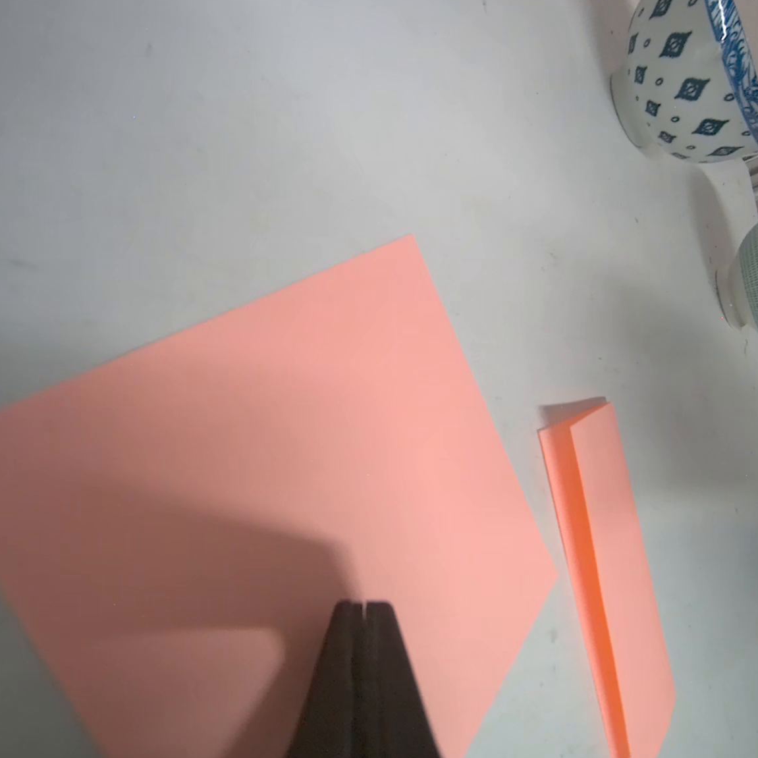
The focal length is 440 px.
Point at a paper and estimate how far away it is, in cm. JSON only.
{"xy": [272, 466], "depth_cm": 9.3}
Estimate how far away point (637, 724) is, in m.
0.164
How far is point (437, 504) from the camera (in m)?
0.120
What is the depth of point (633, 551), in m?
0.185
